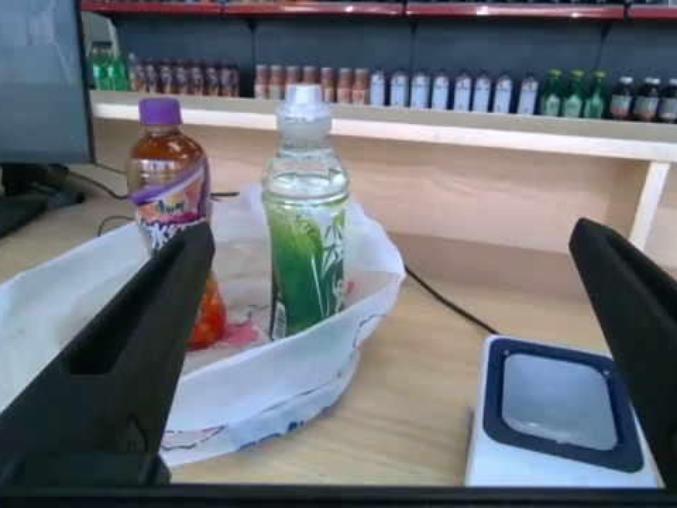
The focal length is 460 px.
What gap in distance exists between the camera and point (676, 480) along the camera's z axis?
0.259 ft

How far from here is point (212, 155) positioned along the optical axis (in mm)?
727

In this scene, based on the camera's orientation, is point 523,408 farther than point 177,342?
Yes

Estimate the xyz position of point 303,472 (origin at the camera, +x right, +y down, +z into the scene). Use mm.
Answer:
(-22, 147, 312)

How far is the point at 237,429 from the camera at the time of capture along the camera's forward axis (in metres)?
0.312

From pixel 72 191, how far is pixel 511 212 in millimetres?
698

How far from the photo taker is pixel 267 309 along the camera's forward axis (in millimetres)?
476

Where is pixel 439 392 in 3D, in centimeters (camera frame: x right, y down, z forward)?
(8.4, 11.5, 37.7)

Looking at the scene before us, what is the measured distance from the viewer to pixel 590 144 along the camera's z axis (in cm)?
46.8

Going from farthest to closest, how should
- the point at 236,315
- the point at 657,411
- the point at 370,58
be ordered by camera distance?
the point at 370,58 → the point at 236,315 → the point at 657,411

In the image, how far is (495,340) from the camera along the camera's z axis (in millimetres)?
322

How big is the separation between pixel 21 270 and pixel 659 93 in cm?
193.8

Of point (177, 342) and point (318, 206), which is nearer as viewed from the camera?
point (177, 342)

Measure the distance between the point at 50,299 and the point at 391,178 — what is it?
431mm

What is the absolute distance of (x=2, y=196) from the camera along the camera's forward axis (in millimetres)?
777

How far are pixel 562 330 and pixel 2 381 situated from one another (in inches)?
18.70

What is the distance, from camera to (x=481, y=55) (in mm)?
1863

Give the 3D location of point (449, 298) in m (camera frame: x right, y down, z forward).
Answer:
(0.125, 0.050, 0.511)

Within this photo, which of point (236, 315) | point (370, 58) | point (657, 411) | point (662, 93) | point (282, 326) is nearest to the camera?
point (657, 411)

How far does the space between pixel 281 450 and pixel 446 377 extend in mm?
153

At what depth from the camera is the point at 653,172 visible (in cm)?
45.6

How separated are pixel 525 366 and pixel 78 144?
0.612m

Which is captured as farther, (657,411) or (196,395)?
(196,395)
